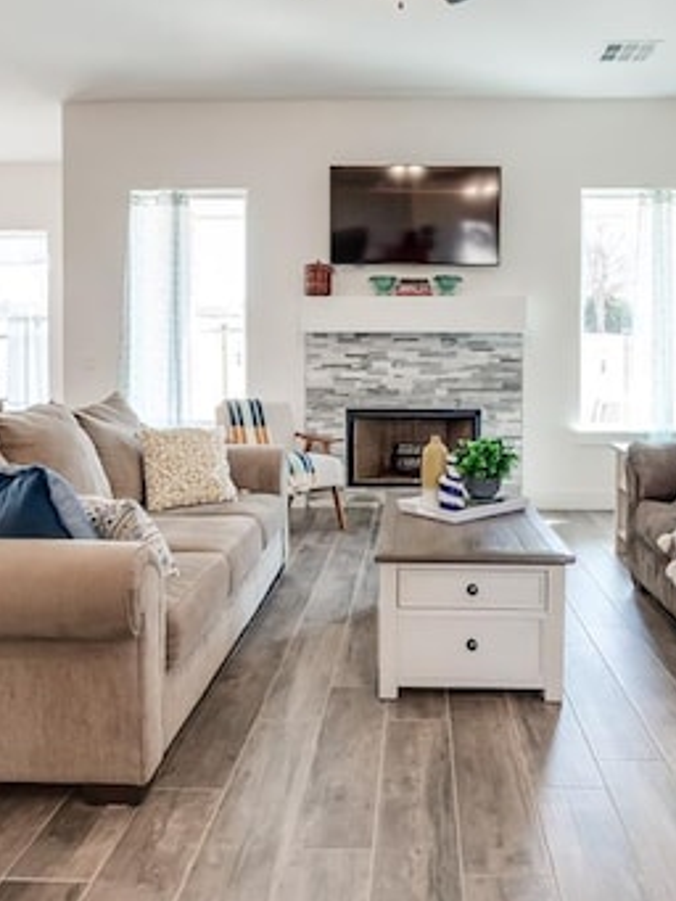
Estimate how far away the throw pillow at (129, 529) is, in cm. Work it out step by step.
Endpoints: (79, 499), (172, 552)
True size ≈ 31.3 cm
Apparent size = √((172 − 79)² + (552 − 499)²) = 107 px
Focal length ≈ 770 px
Depth = focal length × true size / apparent size = 770 × 31.3 / 107 = 225.2 cm
